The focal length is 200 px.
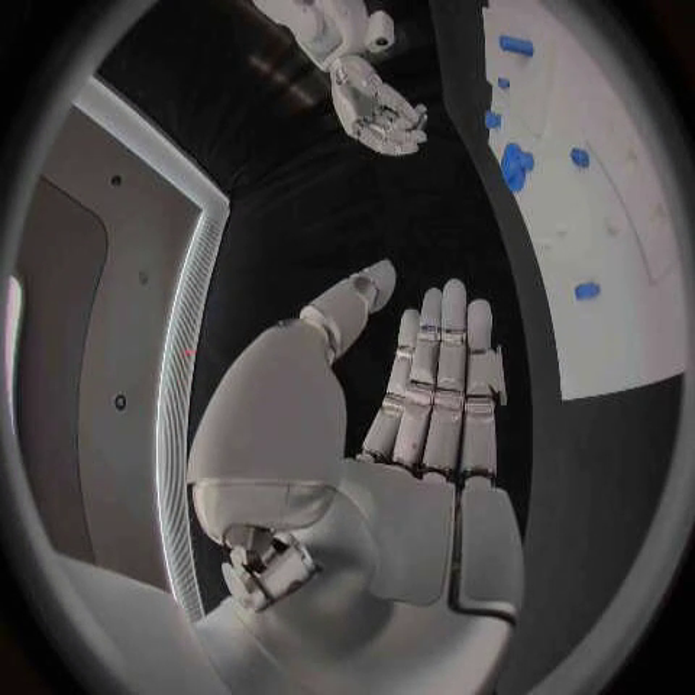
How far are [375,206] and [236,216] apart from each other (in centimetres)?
131.3

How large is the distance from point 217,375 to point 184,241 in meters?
0.99

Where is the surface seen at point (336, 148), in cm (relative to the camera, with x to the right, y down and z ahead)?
(-10.2, -106.1, 105.4)

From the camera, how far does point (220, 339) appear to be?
1.07m

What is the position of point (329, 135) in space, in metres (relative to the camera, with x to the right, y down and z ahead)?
(-0.165, -1.240, 1.115)

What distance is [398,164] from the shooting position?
0.83 m

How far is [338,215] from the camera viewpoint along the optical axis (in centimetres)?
92.0

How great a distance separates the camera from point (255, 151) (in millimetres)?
1191

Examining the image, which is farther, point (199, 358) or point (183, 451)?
point (199, 358)

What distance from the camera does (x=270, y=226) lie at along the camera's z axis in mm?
1138

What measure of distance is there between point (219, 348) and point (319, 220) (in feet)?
2.78

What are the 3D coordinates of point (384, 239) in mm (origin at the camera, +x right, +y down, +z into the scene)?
(139, -371, 790)

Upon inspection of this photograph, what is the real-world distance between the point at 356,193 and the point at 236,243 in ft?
3.23

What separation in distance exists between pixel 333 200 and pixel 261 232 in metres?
0.56

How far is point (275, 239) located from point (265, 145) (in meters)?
0.79

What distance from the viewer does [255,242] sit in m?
1.17

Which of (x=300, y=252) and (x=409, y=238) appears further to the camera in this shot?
(x=300, y=252)

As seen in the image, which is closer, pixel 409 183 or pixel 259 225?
pixel 409 183

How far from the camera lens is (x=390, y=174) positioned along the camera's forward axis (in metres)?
0.84

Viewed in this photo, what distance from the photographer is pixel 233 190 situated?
4.747ft

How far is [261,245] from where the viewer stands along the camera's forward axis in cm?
113.0
